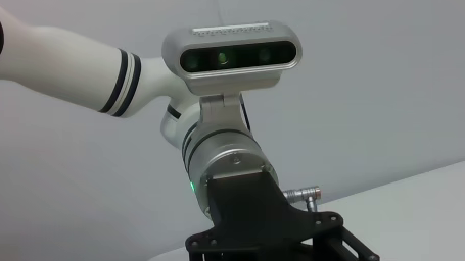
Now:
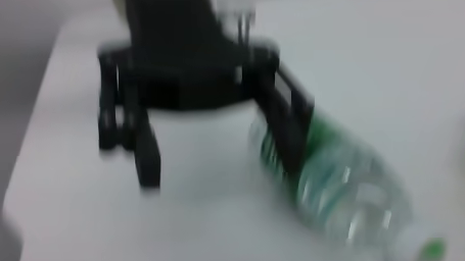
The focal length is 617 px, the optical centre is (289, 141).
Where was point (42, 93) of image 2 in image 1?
out of view
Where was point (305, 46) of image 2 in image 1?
[376, 228]
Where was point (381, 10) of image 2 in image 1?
[438, 186]
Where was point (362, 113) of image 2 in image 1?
out of view
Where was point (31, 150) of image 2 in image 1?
out of view
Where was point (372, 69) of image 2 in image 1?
[449, 234]
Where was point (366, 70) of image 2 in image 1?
[443, 236]
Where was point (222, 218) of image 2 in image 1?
out of view
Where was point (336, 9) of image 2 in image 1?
[395, 193]
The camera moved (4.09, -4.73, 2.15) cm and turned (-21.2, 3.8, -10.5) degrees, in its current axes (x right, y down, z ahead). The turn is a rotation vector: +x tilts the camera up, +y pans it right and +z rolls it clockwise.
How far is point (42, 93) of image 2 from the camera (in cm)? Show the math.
In image 1: out of view, so can't triangulate
Depth by eye ~ 64.0 cm
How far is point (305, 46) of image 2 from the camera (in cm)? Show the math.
In image 1: (376, 228)
Lens distortion: small
Without the rotation = (376, 228) rotated by (21.2, -3.8, 10.5) degrees = (339, 9)
Disparity in y = 9 - 46 = -37 px
Pixels from centre = 9 - 141 = -132 px
Depth = (focal length * move down - pixels from centre * move ahead) / disparity = (617 * (-4.73) - (-132) * 2.15) / (-37) = (-2918.41 - (-283.8)) / (-37) = -2634.61 / (-37) = 71.2 cm
